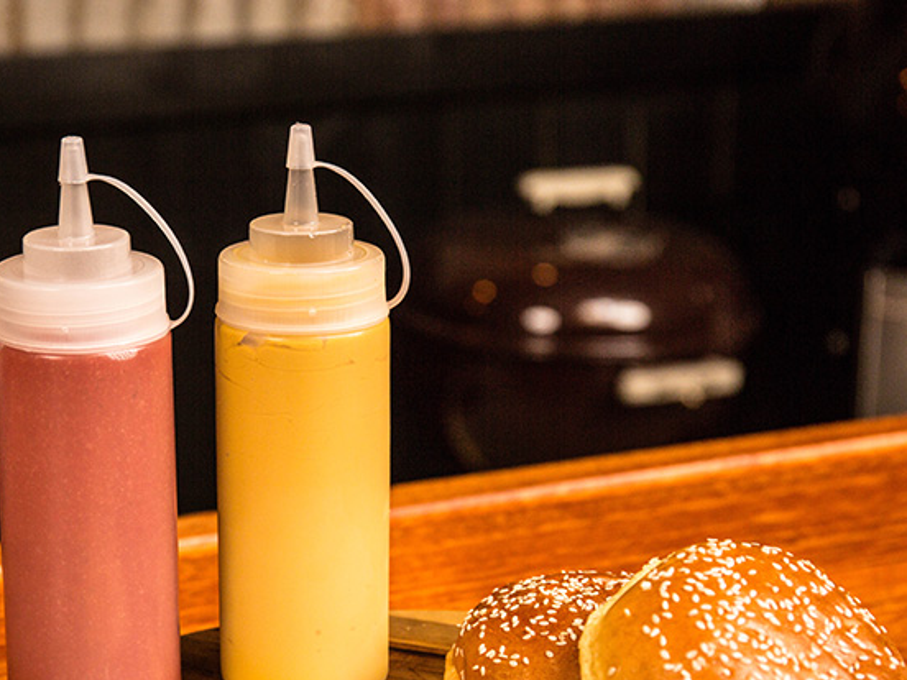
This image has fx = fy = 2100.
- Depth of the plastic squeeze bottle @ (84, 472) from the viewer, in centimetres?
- 69.4cm.
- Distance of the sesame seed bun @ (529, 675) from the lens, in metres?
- 0.692m.
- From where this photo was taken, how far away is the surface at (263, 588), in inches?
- 28.7in.
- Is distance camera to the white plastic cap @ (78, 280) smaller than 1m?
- Yes.
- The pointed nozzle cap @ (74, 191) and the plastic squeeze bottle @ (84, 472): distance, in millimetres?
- 93mm.
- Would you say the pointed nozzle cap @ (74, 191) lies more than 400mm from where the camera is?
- Yes.
